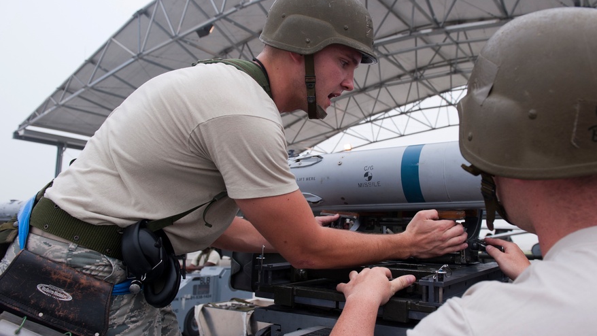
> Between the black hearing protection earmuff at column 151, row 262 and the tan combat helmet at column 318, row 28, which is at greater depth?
tan combat helmet
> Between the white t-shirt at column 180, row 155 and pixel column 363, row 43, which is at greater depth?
pixel column 363, row 43
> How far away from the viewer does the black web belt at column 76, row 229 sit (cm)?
130.3
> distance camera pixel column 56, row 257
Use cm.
128.8
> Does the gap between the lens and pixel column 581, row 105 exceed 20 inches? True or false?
True.
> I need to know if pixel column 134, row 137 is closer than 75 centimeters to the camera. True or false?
False.
